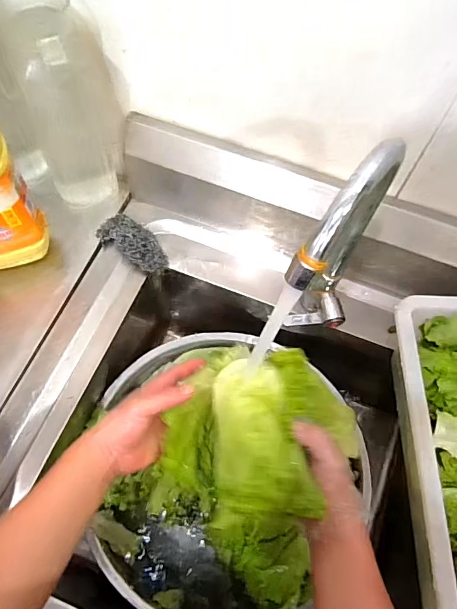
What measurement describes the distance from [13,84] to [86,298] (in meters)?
0.236

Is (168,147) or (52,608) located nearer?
(52,608)

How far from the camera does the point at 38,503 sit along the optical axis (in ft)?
0.992

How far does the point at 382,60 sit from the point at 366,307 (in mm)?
282

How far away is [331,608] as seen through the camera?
0.326m

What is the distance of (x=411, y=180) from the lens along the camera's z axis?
478 millimetres

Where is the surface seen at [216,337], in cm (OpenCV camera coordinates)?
(-1.9, 5.5, 63.3)

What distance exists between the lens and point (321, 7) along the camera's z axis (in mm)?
385

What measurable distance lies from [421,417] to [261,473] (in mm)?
179

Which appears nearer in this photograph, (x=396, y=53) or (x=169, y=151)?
(x=396, y=53)

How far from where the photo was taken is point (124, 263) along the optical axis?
569mm

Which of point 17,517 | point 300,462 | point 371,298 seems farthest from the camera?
point 371,298

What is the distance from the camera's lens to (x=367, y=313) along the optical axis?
0.569 m

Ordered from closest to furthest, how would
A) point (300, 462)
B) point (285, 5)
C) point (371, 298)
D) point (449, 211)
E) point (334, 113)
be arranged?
point (300, 462) < point (285, 5) < point (334, 113) < point (449, 211) < point (371, 298)

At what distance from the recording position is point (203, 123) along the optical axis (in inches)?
20.62

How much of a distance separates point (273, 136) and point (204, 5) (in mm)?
138

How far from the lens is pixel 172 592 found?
1.504 ft

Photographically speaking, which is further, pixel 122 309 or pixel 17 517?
pixel 122 309

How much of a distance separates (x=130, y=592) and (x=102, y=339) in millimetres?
304

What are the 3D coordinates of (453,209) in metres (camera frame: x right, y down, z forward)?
(0.251, -0.102, 0.495)

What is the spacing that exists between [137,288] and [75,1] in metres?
0.296

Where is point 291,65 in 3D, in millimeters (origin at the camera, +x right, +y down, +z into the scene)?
(59, -226, 436)

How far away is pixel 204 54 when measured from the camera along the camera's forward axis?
0.467 meters
